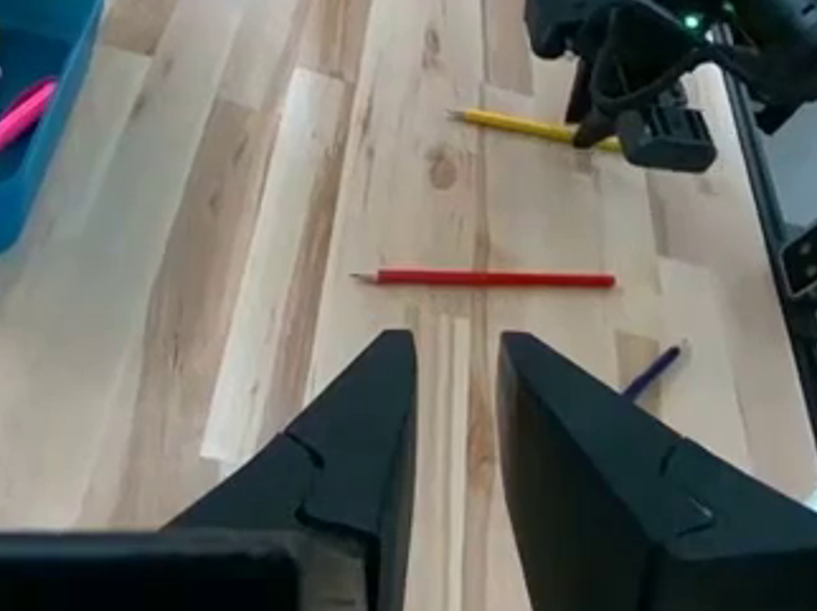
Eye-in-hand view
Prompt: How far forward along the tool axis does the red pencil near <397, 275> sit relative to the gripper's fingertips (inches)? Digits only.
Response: 13.5

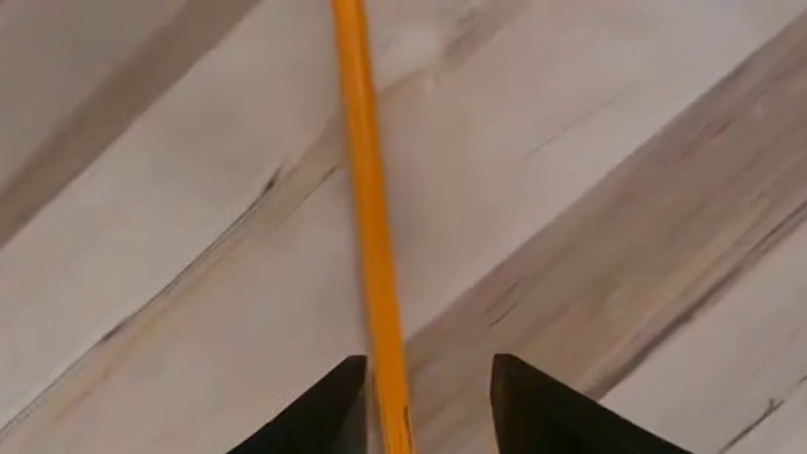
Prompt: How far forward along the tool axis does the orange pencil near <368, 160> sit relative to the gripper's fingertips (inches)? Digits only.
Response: 1.4

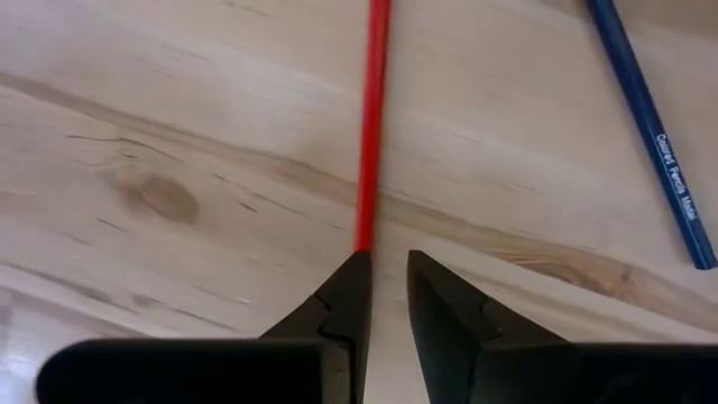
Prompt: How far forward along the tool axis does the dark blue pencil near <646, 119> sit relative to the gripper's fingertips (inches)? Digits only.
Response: 1.5

